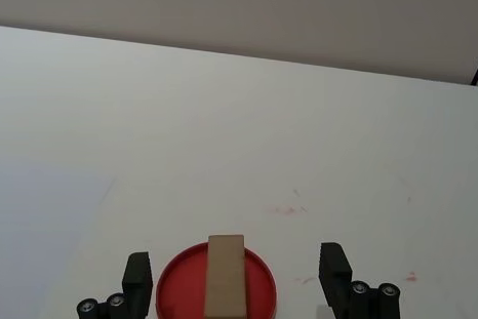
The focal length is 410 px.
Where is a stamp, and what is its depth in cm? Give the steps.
Pixel: (226, 284)
Endpoints: (206, 289), (245, 289)
Apparent size = 245 - 206 = 39 px
True size ≈ 1.7 cm
Distance from the camera = focal length · true size / apparent size = 410 · 1.7 / 39 = 17.9 cm
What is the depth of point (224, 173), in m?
0.292
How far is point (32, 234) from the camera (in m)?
0.250
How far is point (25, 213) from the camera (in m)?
0.262
